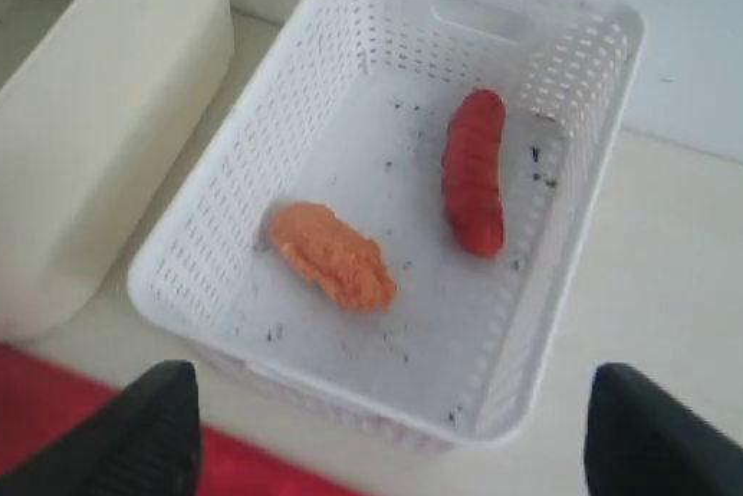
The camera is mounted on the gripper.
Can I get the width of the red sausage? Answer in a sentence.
Side to side, the width of the red sausage is about 27 mm.
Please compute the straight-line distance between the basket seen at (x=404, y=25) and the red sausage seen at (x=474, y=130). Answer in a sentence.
Measured point to point, the basket seen at (x=404, y=25) and the red sausage seen at (x=474, y=130) are 68 mm apart.
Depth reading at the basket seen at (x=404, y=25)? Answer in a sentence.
The distance between the lens and the basket seen at (x=404, y=25) is 372 mm.
